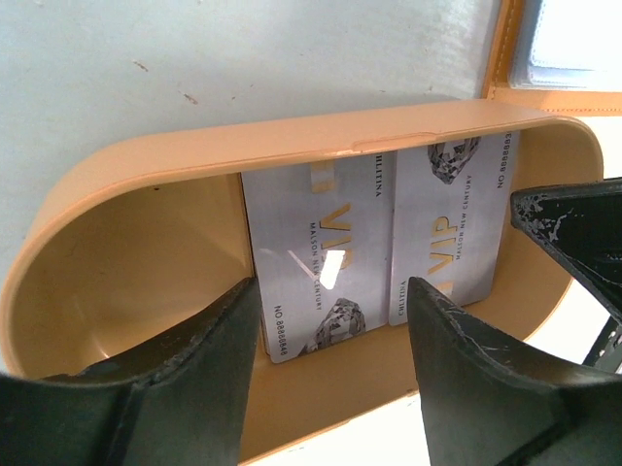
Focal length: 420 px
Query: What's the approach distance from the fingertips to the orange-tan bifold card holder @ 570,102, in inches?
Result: 3.1 inches along the approach axis.
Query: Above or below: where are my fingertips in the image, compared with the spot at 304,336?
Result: In the image, the fingertips are above the spot at 304,336.
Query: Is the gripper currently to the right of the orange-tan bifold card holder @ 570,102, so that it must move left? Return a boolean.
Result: False
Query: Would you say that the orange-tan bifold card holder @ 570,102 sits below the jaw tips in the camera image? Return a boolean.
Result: False.
